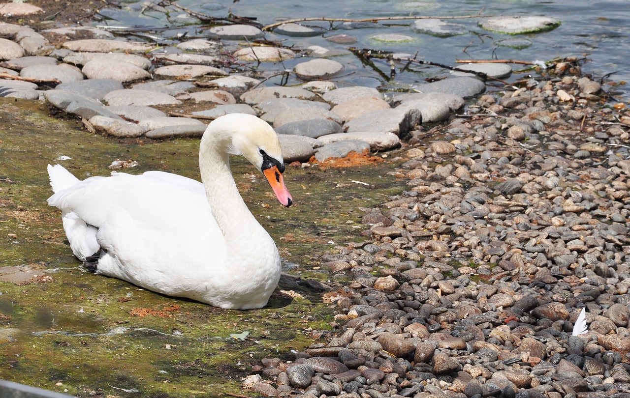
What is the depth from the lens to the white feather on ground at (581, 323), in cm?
462.9
